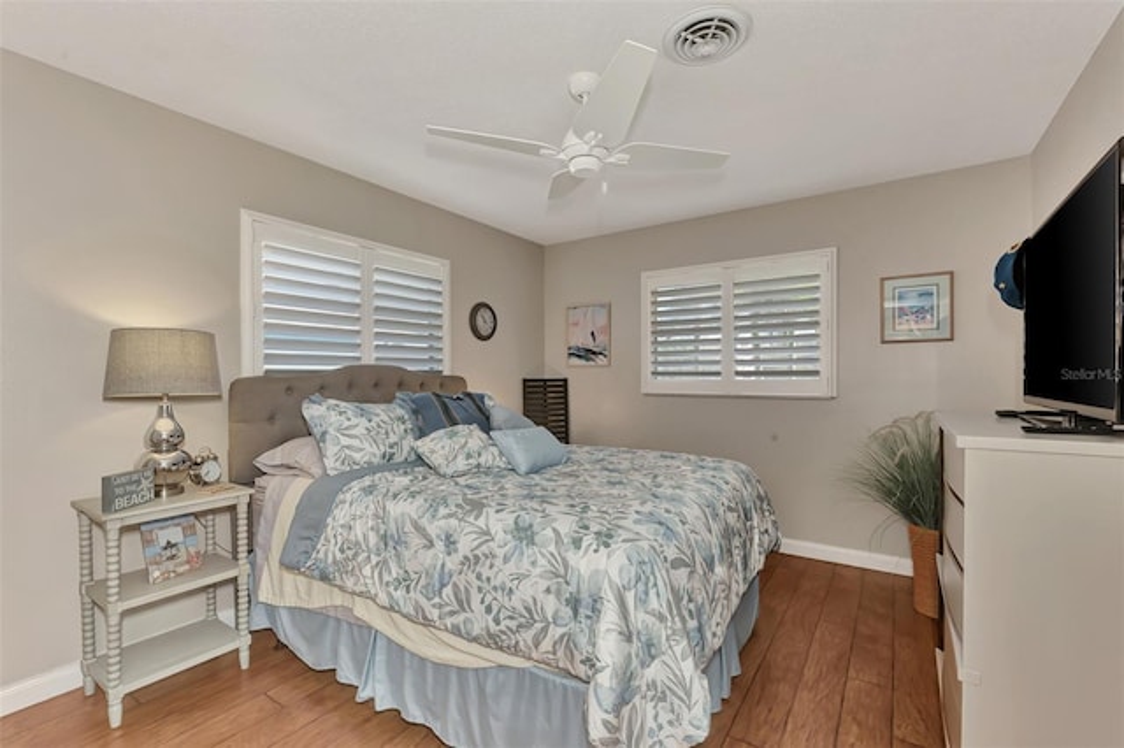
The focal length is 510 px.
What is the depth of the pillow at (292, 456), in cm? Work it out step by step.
Edge pixels: (253, 465), (319, 447)
Physical span ≈ 32.6 cm
Span in pixels = √((319 − 253)² + (465 − 447)²) = 68 px
Distance = focal length × physical span ÷ span in pixels = 510 × 32.6 ÷ 68 = 244.5 cm
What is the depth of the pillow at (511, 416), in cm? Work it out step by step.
Edge pixels: (491, 427), (535, 425)
Physical span ≈ 24.2 cm
Span in pixels = √((535 − 491)² + (427 − 425)²) = 44 px
Distance = focal length × physical span ÷ span in pixels = 510 × 24.2 ÷ 44 = 280.5 cm
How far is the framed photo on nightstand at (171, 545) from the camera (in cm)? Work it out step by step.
Edge pixels: (143, 555), (203, 541)
Physical span ≈ 25.8 cm
Span in pixels = √((203 − 143)² + (555 − 541)²) = 62 px
Distance = focal length × physical span ÷ span in pixels = 510 × 25.8 ÷ 62 = 212.2 cm
